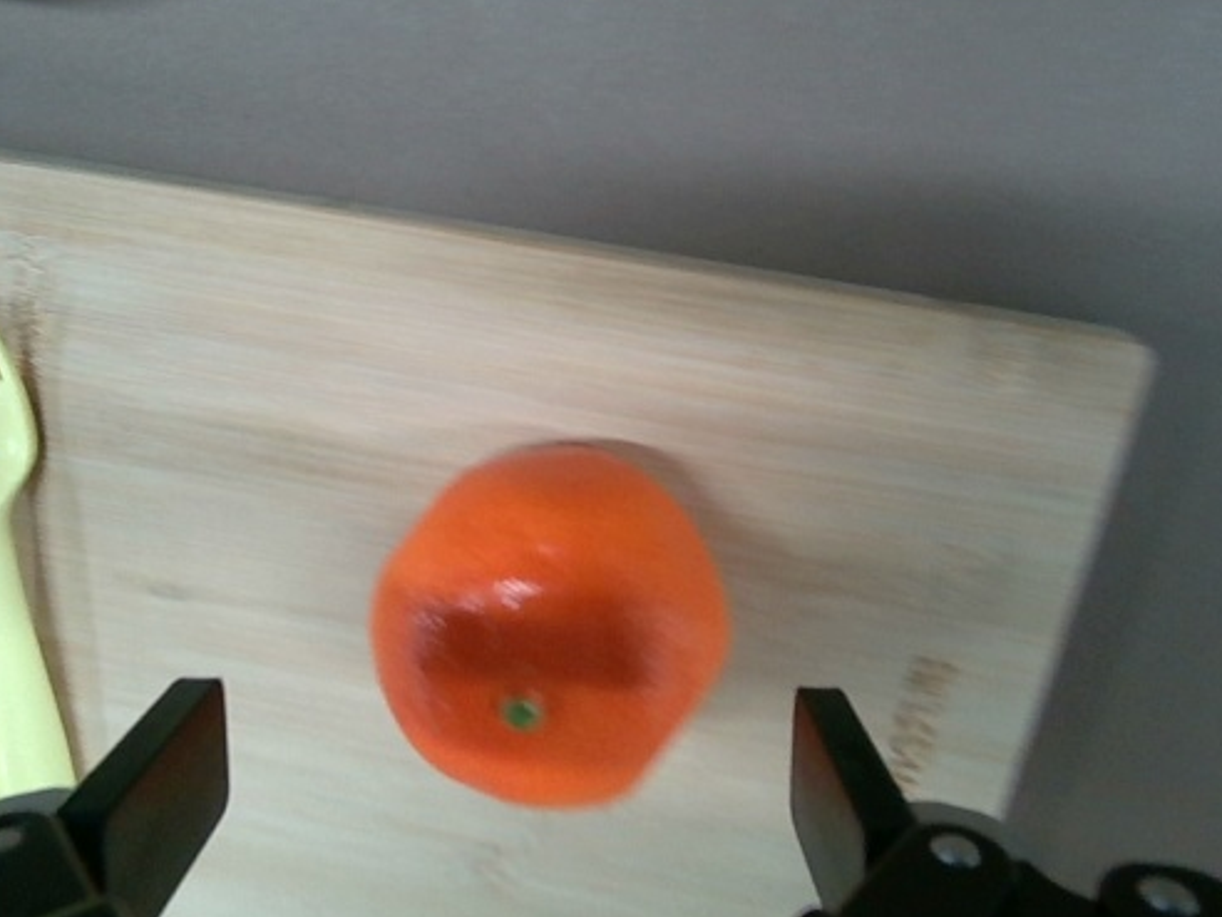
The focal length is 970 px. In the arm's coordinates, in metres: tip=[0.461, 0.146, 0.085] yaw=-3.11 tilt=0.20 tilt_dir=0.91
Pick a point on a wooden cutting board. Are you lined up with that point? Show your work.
Wooden cutting board: pixel (262, 376)
Spot straight below the gripper: (532, 671)
Offset right in the image ≈ -0.075 m
Offset up in the image ≈ 0.044 m
Image right, in the arm's axes = (cos(yaw), sin(yaw)) = (cos(-3.11), sin(-3.11)) = (-1.000, -0.032)
Image up, in the arm's axes = (-sin(yaw), cos(yaw)) = (0.032, -1.000)
Move = offset right × image right + offset up × image up = -0.075 × (-1.000, -0.032) + 0.044 × (0.032, -1.000) = (0.076, -0.042) m
Goal = tip + move = (0.461, 0.146) + (0.076, -0.042) = (0.537, 0.104) m
Distance to move = √(0.076² + (-0.042)²) = 0.087 m
Lined up (within 0.02 m)? 0.087 ≥ 0.02, so no
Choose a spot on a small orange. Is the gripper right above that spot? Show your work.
Small orange: pixel (550, 620)
Spot straight below the gripper: (532, 671)
Offset right in the image ≈ 0.003 m
Offset up in the image ≈ 0.011 m
Image right, in the arm's axes = (cos(yaw), sin(yaw)) = (cos(-3.11), sin(-3.11)) = (-1.000, -0.032)
Image up, in the arm's axes = (-sin(yaw), cos(yaw)) = (0.032, -1.000)
Move = offset right × image right + offset up × image up = 0.003 × (-1.000, -0.032) + 0.011 × (0.032, -1.000) = (-0.003, -0.011) m
Goal = tip + move = (0.461, 0.146) + (-0.003, -0.011) = (0.458, 0.135) m
Distance to move = √((-0.003)² + (-0.011)²) = 0.011 m
Lined up (within 0.02 m)? 0.011 < 0.02, so yes
